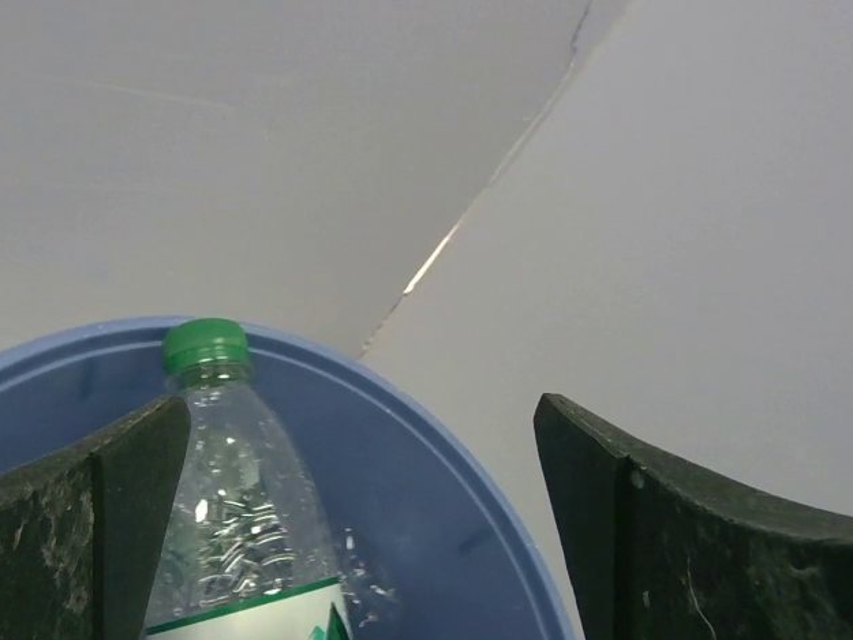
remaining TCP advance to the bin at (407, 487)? Estimated 0.042 metres.
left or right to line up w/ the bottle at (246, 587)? Left, I think.
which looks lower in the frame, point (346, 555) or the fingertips Point (346, 555) is lower in the frame.
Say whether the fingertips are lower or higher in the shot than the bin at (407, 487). The fingertips are higher in the shot.
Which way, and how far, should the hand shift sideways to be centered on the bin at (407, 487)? 0.018 metres right.
